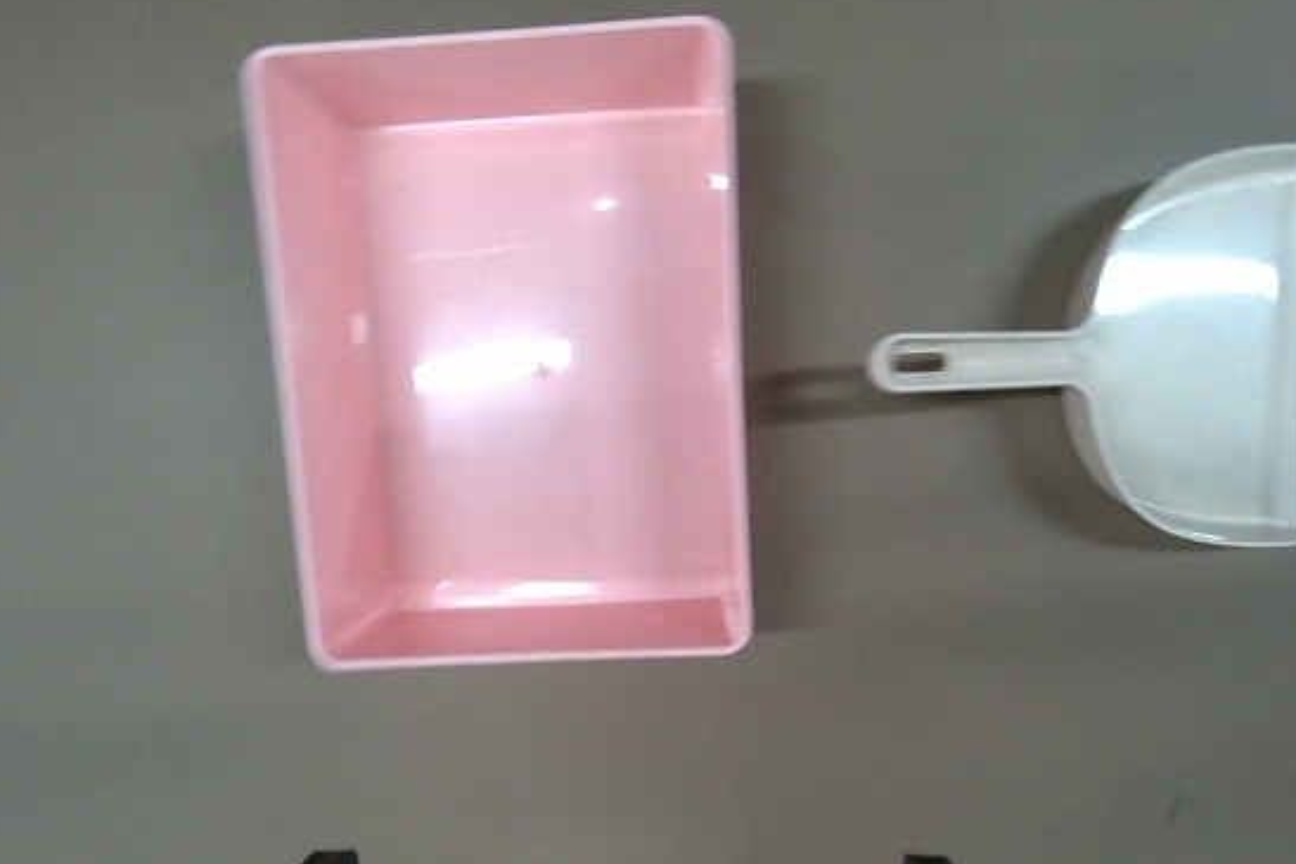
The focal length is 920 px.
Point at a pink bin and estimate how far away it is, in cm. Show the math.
Pixel: (501, 256)
Edges: (279, 365), (737, 333)
Size in the image = sqrt((737 - 279)^2 + (365 - 333)^2) = 459 px
Real size ≈ 26.3 cm
Depth = focal length * real size / size in the image = 920 * 26.3 / 459 = 52.7 cm
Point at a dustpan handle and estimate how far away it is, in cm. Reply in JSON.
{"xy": [910, 363], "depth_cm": 50.5}
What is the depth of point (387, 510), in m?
0.587
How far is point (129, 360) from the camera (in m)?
0.575
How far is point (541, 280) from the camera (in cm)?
56.5
